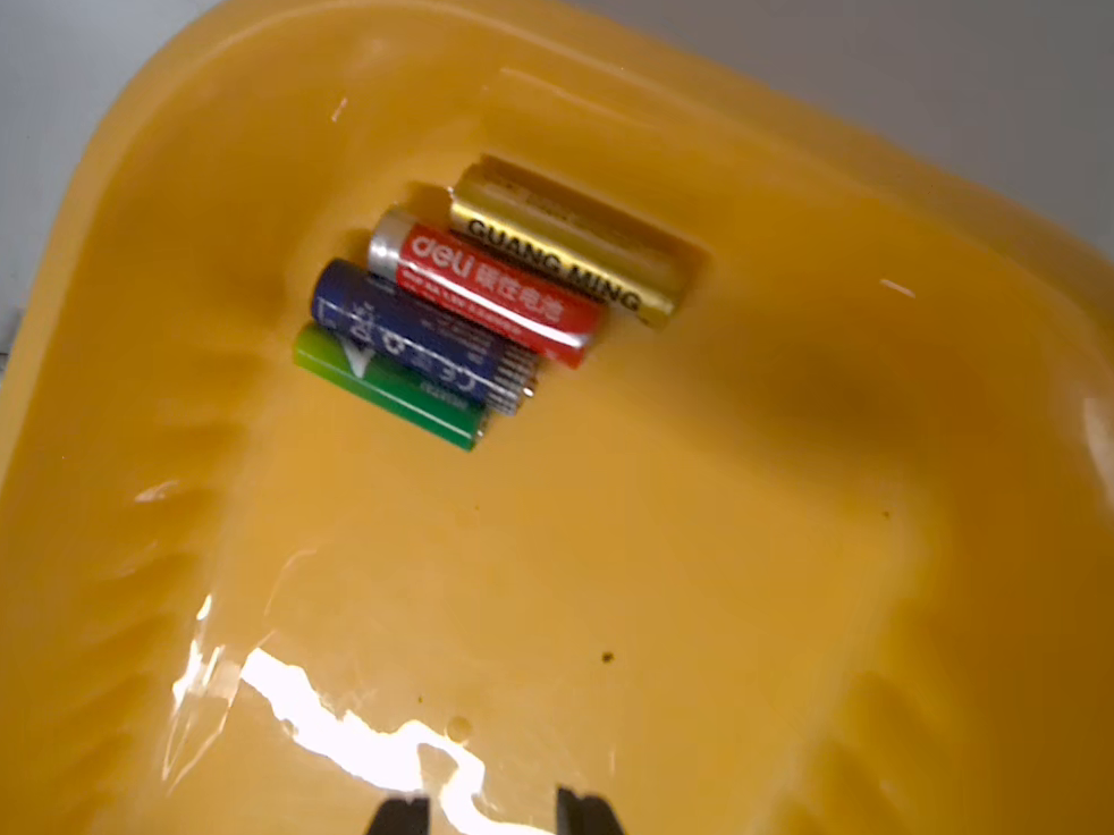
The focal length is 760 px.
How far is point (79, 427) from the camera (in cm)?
12.5
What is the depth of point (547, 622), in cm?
16.5
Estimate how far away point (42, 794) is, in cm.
16.1
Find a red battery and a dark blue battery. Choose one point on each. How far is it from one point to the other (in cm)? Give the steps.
Red battery: pixel (438, 268), depth ≈ 14.8 cm
Dark blue battery: pixel (483, 367), depth ≈ 14.9 cm
Offset in the image plane ≈ 2.0 cm
Depth offset = 14.9 − 14.8 = 0.1 cm
Distance = √(offset in the image plane² + depth offset²) = √(2.0² + 0.1²) = 2.0 cm
